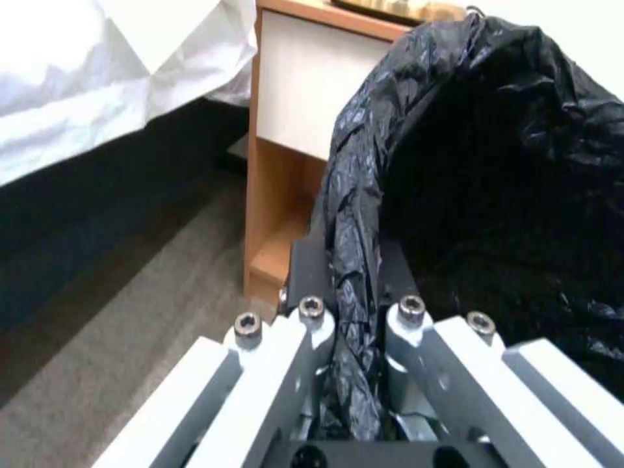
Relative to the surface at (61,270), the surface at (164,368) is further back by 17.8 cm.
Of the surface at (181,322) and the surface at (221,219), nearest the camera position is the surface at (181,322).
In this image, the depth of the surface at (88,274) is roughly 64.1 cm.
From the camera's viewpoint, the farther of the surface at (389,71) and the surface at (61,441) is the surface at (61,441).
